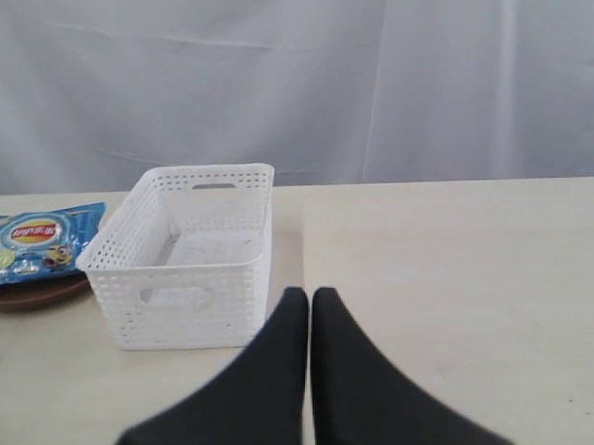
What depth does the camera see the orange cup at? This image doesn't seem to have an orange cup in it.
Need depth of the chip bag from the camera. ~49.6 centimetres
